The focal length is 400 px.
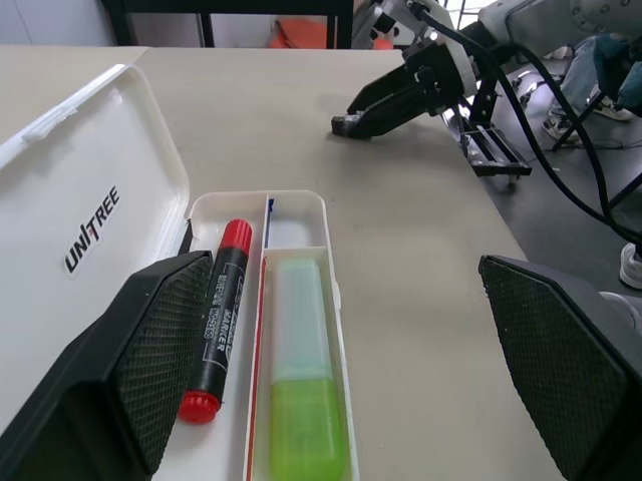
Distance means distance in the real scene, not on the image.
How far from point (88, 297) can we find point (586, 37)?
34.6 cm

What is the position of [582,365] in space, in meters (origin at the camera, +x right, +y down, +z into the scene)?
(0.042, 0.020, 0.064)

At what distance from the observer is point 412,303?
18.7cm

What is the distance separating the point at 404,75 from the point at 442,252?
16.1 cm

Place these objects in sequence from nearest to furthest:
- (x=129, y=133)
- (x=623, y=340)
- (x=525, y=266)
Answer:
(x=623, y=340), (x=525, y=266), (x=129, y=133)

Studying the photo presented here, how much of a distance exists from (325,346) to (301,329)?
0.040 feet

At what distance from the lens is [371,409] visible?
0.485 feet

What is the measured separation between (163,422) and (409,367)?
0.365ft

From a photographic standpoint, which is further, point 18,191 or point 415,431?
point 415,431

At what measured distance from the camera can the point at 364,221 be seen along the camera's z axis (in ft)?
0.774

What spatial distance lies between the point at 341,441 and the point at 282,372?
3.1 centimetres

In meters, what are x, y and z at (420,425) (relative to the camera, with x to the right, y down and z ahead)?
(0.036, 0.065, 0.142)

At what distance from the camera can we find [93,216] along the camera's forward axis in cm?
14.3

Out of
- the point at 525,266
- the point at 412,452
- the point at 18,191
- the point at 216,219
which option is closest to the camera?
the point at 525,266

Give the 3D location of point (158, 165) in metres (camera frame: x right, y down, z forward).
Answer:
(-0.085, -0.041, 0.208)

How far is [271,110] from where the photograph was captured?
36.7cm

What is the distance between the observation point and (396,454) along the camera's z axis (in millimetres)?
134

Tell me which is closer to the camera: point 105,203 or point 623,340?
point 623,340

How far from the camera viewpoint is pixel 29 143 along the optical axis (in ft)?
0.363

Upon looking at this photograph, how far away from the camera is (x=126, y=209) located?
0.169 meters

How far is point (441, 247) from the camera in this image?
21.9 centimetres

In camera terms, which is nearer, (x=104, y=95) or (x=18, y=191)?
(x=18, y=191)

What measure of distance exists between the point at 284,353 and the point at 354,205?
0.123m
